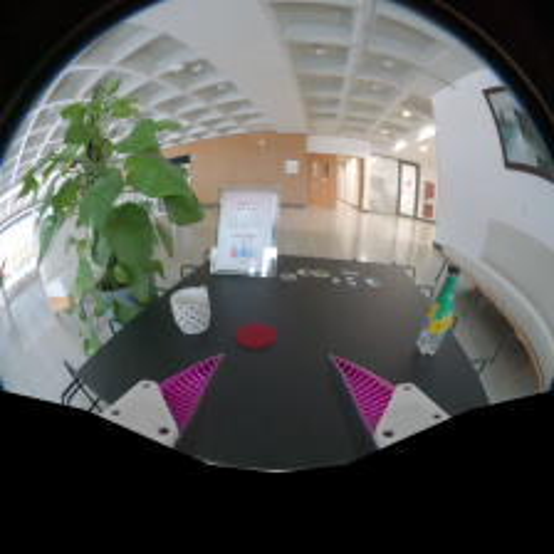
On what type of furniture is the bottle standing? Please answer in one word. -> Table
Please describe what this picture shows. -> The picture shows a gripper with magenta fingers facing a dark table that holds several items, with a leafy plant on the left and a spacious indoor hall in the background.
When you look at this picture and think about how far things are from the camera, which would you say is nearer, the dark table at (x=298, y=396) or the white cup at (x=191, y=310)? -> the dark table
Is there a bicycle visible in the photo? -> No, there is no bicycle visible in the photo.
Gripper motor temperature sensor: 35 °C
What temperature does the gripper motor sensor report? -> 35 °C
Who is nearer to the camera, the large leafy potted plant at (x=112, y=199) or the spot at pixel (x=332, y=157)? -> the large leafy potted plant at (x=112, y=199)
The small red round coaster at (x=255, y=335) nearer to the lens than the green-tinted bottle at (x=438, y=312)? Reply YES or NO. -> NO
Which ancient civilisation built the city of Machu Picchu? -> Machu Picchu was built by the Inca civilisation.
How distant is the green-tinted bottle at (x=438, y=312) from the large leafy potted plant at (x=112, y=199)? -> 78 centimeters
